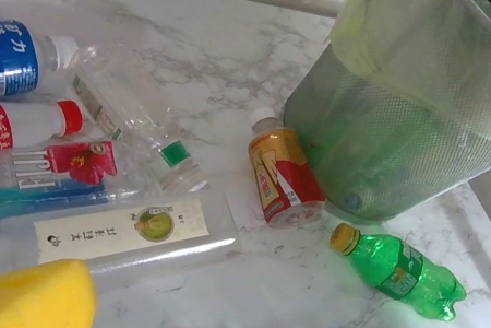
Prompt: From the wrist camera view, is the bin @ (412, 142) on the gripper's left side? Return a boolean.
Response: False

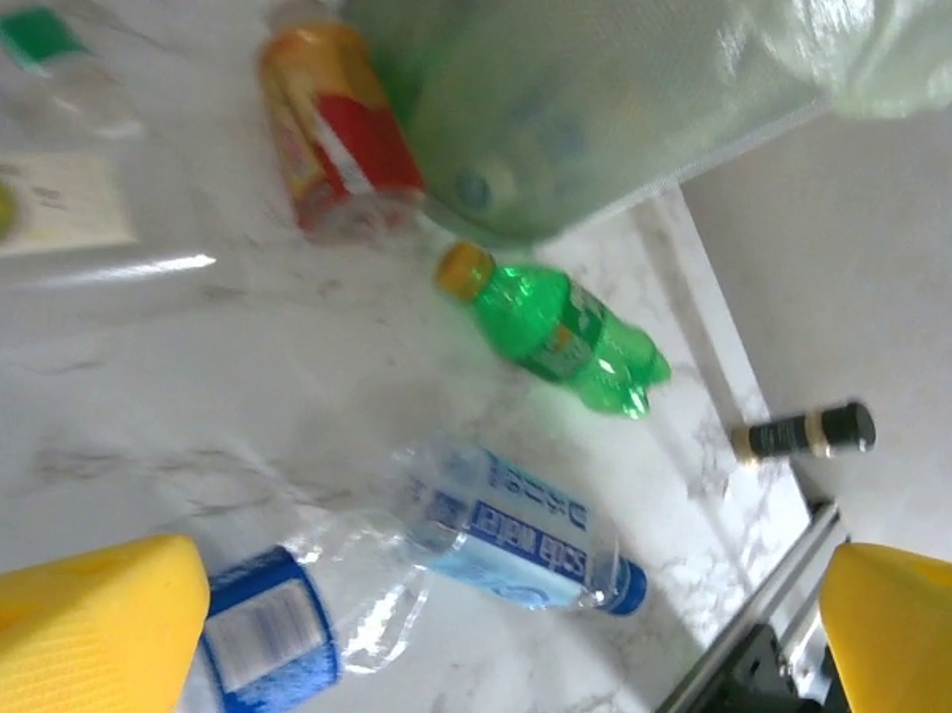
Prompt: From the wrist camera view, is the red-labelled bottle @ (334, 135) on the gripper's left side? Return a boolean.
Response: True

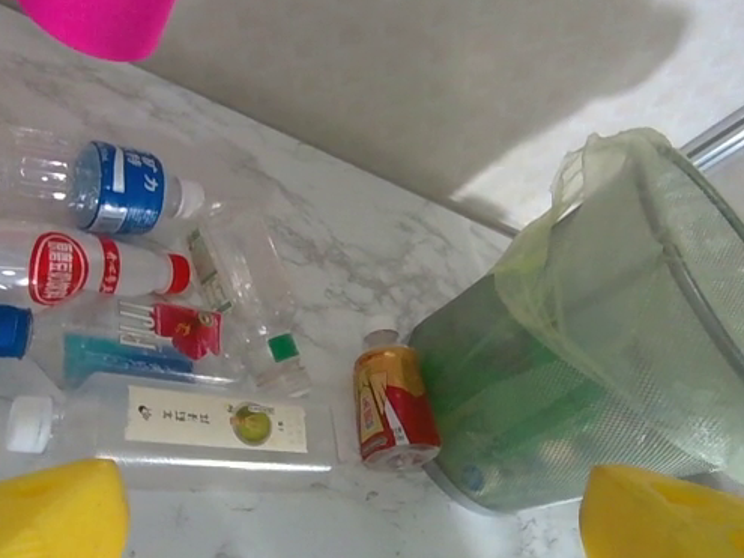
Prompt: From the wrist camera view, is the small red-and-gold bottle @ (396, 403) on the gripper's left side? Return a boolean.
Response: False

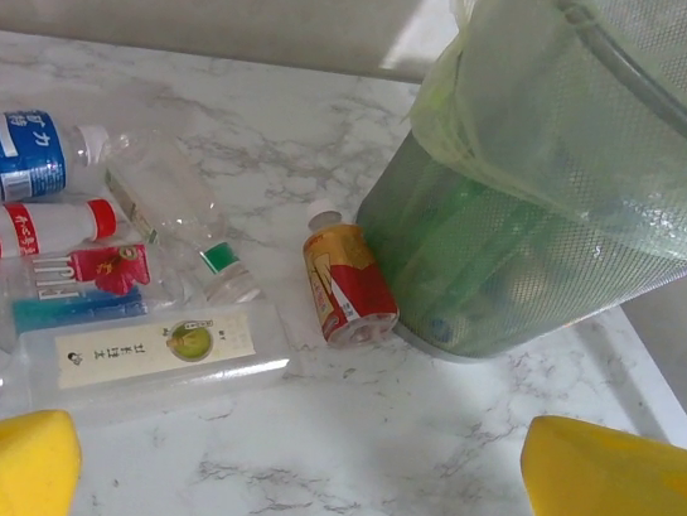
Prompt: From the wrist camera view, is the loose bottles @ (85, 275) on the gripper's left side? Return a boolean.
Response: True

